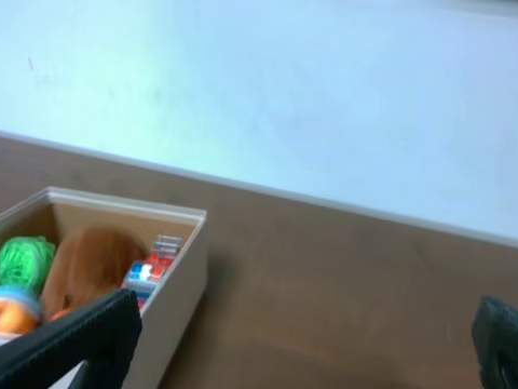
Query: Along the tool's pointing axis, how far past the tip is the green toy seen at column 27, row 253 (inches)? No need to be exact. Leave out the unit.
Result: 8
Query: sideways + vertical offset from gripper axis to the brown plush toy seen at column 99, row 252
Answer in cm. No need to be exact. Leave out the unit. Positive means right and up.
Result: (-19, -12)
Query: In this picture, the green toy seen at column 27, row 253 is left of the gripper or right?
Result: left
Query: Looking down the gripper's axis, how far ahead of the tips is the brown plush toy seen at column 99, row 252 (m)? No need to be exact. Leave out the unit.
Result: 0.21
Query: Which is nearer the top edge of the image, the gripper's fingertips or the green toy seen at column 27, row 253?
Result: the green toy seen at column 27, row 253
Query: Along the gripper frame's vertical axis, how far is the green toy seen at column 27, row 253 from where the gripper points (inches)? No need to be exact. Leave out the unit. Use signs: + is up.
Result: -4
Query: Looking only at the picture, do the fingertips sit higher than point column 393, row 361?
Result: yes
